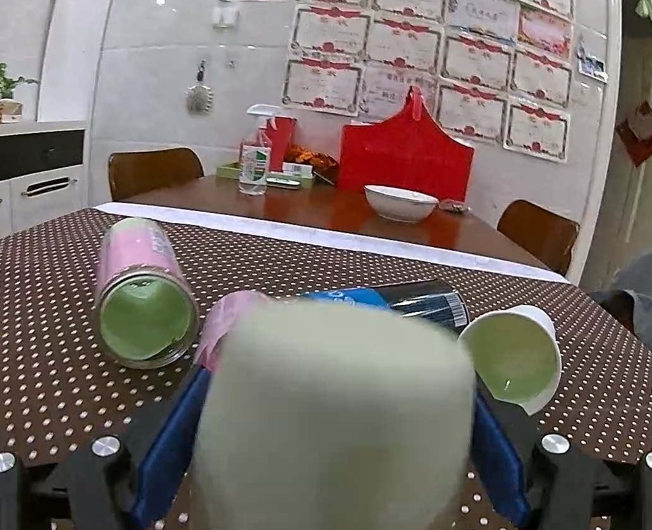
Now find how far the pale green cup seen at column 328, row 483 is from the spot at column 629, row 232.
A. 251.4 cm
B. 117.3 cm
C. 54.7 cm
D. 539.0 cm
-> A.
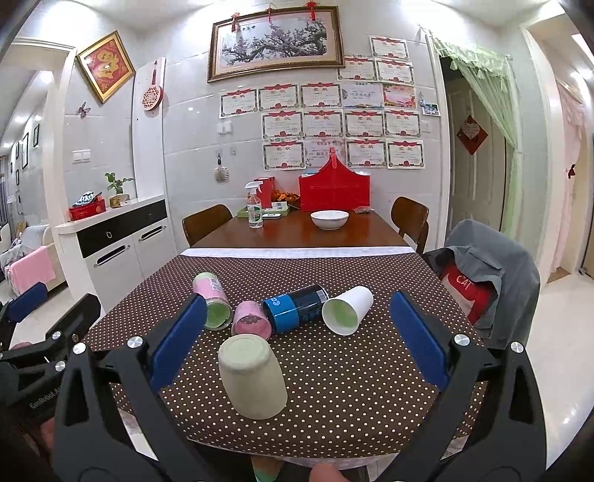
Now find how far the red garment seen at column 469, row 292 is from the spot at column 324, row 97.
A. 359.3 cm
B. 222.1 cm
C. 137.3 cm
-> C.
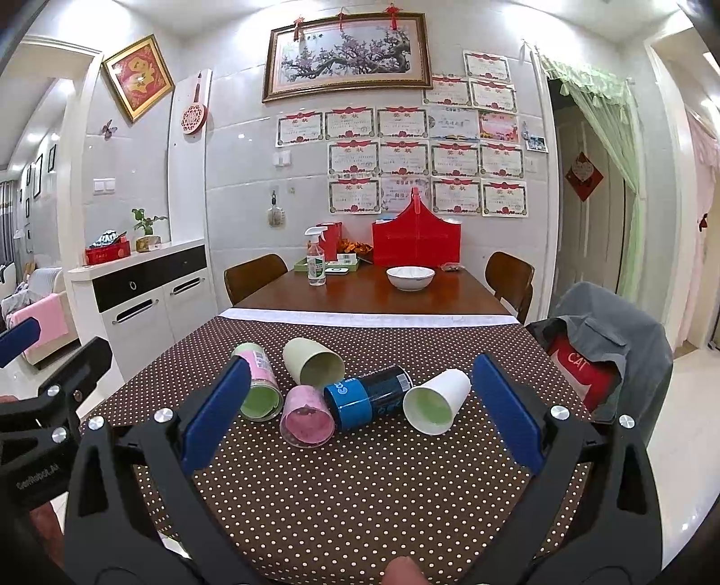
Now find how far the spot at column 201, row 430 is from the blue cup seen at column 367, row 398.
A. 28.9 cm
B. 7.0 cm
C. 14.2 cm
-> A.
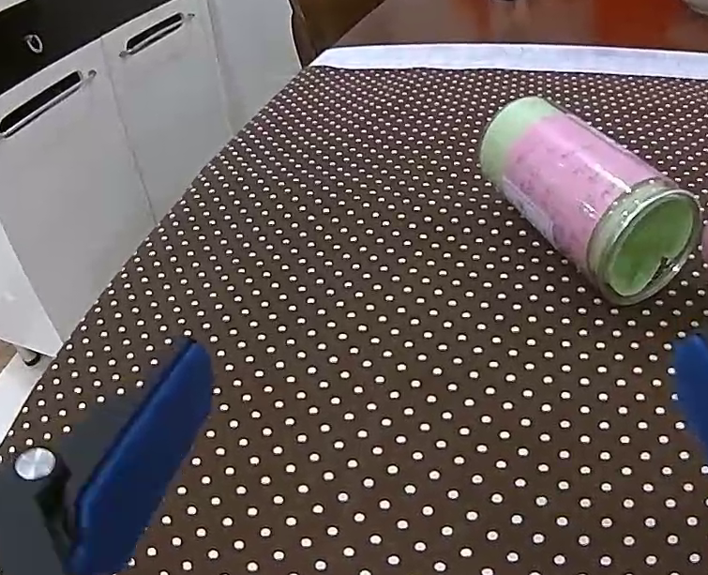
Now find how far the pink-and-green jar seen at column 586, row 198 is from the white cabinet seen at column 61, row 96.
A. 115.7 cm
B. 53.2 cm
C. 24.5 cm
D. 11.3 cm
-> A.
